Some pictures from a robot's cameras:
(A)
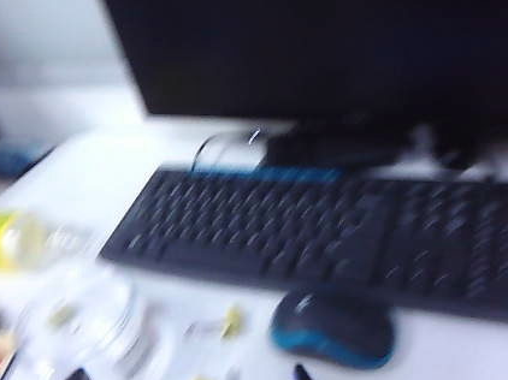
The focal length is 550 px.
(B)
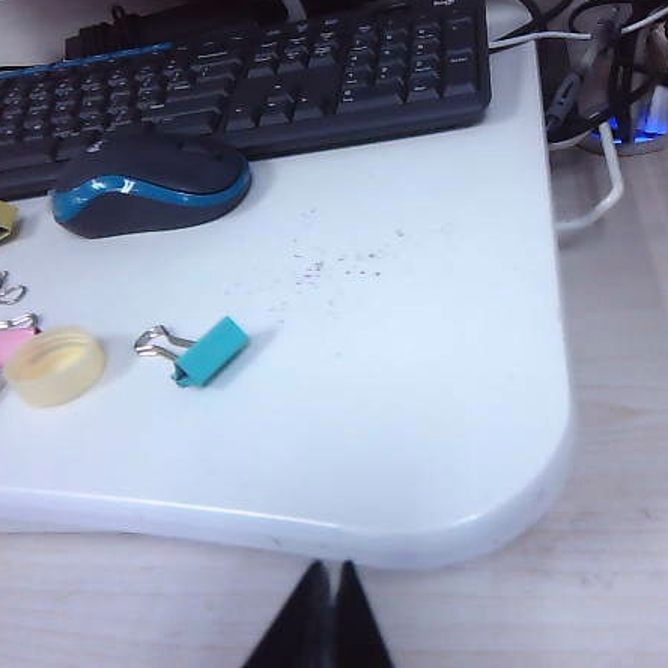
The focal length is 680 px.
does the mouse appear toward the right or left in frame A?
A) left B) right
B

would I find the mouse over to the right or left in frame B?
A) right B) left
B

